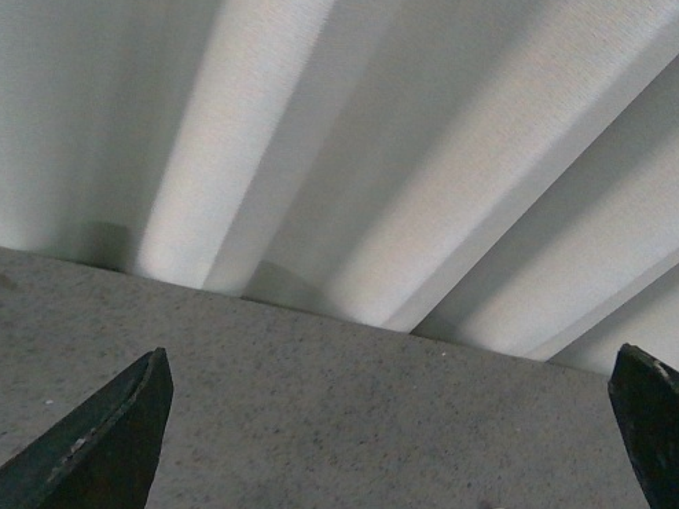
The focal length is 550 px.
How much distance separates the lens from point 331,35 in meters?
0.260

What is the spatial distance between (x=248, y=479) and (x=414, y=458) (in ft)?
0.425

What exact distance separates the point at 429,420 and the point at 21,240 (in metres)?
0.322

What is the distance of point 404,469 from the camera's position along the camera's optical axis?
387 millimetres

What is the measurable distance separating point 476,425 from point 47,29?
40.1cm

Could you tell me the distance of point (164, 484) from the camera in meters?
0.306

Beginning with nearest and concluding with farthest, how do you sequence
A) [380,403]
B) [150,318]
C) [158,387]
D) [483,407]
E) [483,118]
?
[158,387] → [483,118] → [150,318] → [380,403] → [483,407]

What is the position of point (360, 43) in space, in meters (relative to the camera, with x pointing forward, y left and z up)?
(0.278, -0.011, 0.107)

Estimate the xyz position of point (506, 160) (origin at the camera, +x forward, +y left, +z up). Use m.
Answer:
(0.342, -0.104, 0.058)

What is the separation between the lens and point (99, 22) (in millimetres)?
285

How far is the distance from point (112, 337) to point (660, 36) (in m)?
0.357

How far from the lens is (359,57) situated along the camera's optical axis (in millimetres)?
286

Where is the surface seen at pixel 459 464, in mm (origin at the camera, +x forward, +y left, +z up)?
(413, -91, -158)

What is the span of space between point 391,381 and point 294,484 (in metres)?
0.125

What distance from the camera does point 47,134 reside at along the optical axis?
0.312m

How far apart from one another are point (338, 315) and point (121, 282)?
0.181m

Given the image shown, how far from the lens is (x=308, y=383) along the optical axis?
0.399m

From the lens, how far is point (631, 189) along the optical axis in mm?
400

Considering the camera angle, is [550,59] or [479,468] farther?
[479,468]

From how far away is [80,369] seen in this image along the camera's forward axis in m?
0.327

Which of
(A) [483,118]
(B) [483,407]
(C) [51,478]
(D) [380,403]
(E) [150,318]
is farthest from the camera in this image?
(B) [483,407]

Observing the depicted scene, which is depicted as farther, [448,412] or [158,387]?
[448,412]
